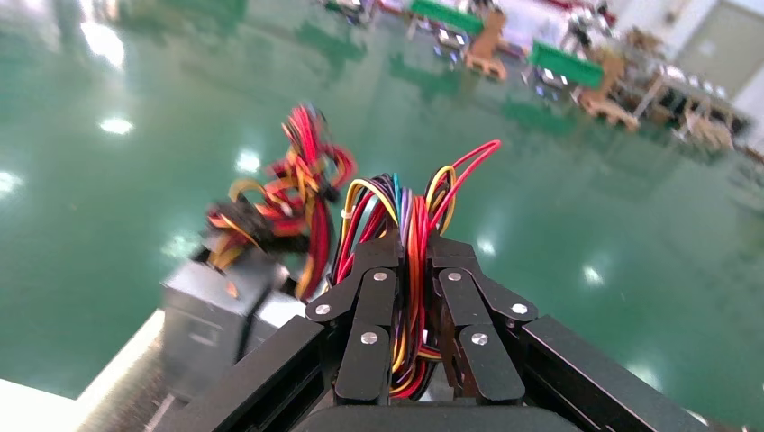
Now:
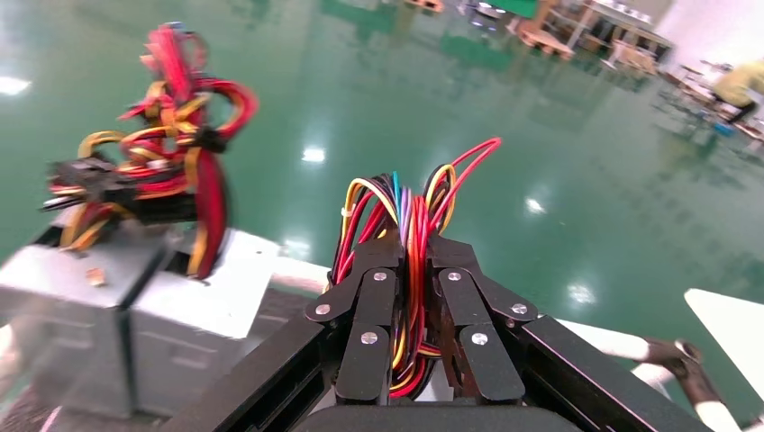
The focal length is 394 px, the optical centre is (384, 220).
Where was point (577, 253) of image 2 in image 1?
[639, 329]
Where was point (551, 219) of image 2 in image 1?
[611, 290]
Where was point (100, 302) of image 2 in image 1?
[233, 311]
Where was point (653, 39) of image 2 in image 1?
[729, 112]
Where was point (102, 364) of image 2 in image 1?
[219, 362]
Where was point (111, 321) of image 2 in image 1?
[237, 327]
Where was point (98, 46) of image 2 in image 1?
[199, 98]
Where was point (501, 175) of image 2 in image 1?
[558, 240]
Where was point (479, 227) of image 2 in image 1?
[533, 290]
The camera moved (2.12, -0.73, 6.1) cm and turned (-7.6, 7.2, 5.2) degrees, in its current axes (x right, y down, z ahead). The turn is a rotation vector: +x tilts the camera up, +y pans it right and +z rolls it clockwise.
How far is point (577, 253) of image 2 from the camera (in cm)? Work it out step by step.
Match in image 1: (639, 329)
Lens distortion: small
With the camera's turn undone = (639, 329) rotated by (7.6, -7.2, -5.2) degrees = (575, 250)
Parallax in y = 250 - 253 = -3 px, too small to triangulate
Depth ≈ 211.7 cm
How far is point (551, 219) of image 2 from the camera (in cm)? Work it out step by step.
Match in image 1: (611, 290)
Lens distortion: small
With the camera's turn undone = (611, 290) rotated by (7.6, -7.2, -5.2) degrees = (550, 217)
Parallax in y = 217 - 219 = -2 px, too small to triangulate
Depth ≈ 226.4 cm
